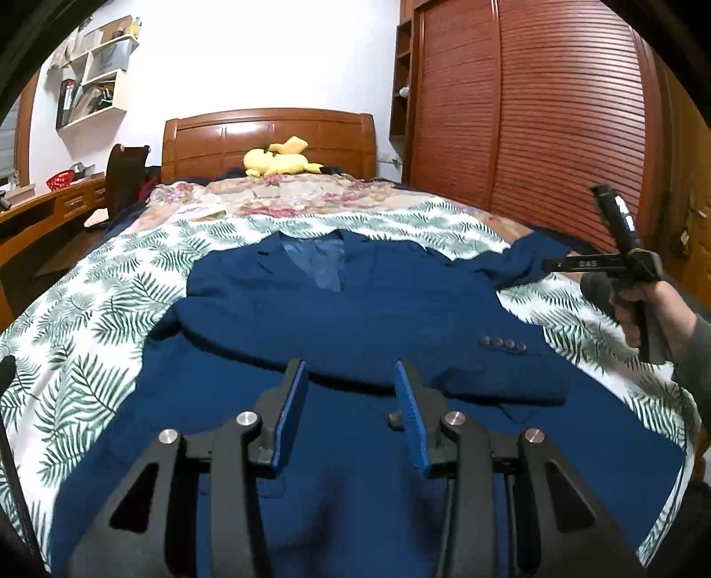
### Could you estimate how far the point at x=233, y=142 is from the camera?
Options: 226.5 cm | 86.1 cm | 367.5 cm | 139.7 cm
139.7 cm

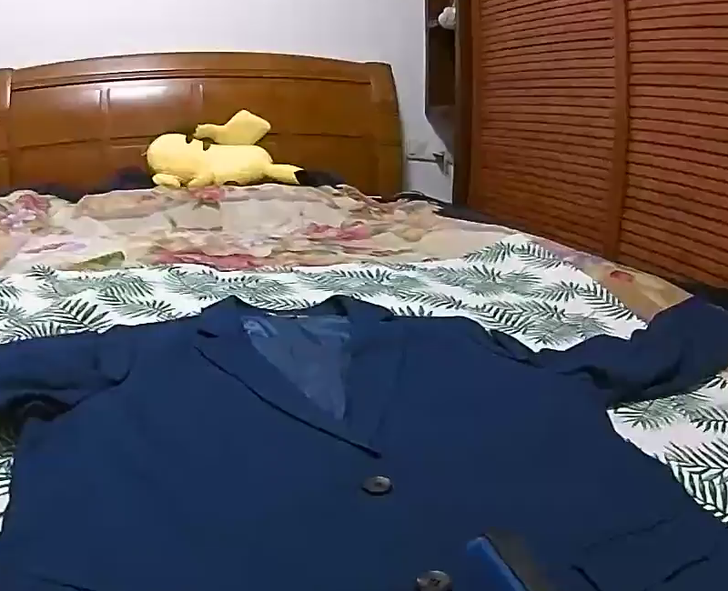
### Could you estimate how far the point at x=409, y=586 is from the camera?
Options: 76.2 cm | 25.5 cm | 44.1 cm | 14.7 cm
25.5 cm

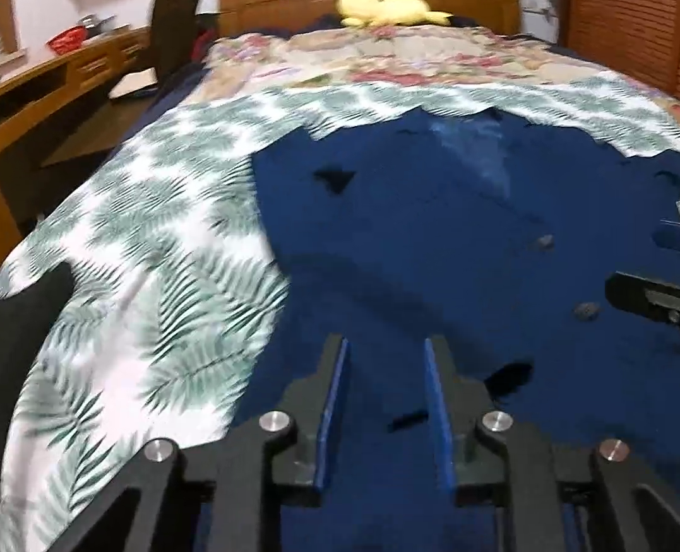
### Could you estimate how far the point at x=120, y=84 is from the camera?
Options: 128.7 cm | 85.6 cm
128.7 cm

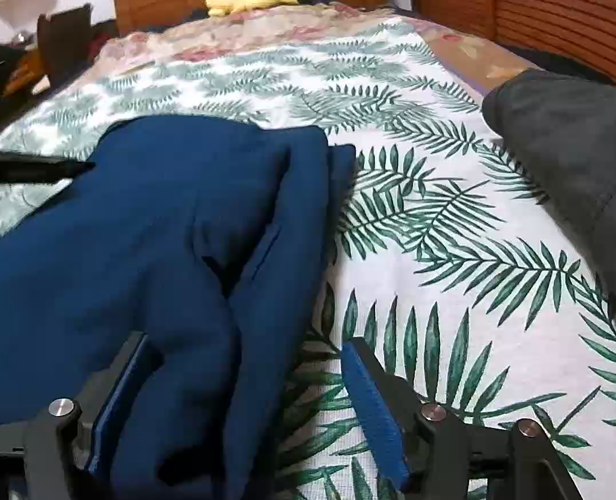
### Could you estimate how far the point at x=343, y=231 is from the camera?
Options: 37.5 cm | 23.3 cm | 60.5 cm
23.3 cm

